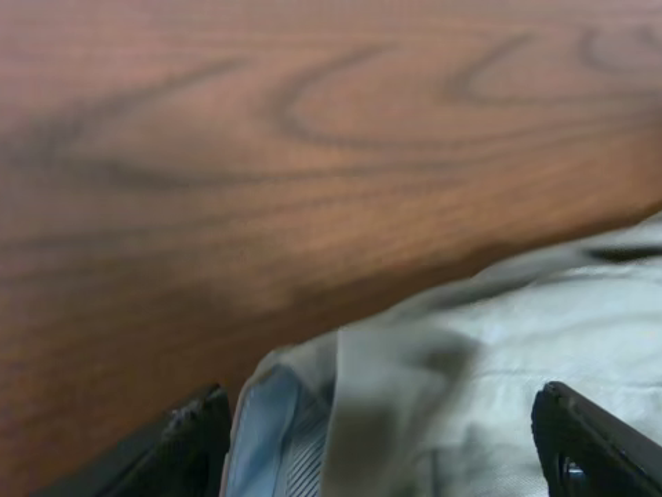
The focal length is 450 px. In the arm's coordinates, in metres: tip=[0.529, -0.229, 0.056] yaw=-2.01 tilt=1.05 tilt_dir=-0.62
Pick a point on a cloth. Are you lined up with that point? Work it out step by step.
Cloth: at (659, 312)
Where the gripper would land if it went straight down: (336, 439)
Offset right in the picture: about 0.121 m
Offset up in the picture: about 0.050 m
Picture right, in the arm's axes = (cos(yaw), sin(yaw)) = (cos(-2.01), sin(-2.01)) = (-0.425, -0.905)
Picture up, in the arm's axes = (-sin(yaw), cos(yaw)) = (0.905, -0.425)
Move = offset right * picture right + offset up * picture up = 0.121 * (-0.425, -0.905) + 0.050 * (0.905, -0.425) = (-0.006, -0.131) m
Target = tip + move = (0.529, -0.229) + (-0.006, -0.131) = (0.523, -0.360) m
Length of the move = sqrt((-0.006)^2 + (-0.131)^2) = 0.131 m
Lined up (within 0.02 m)? 0.131 >= 0.02, so no
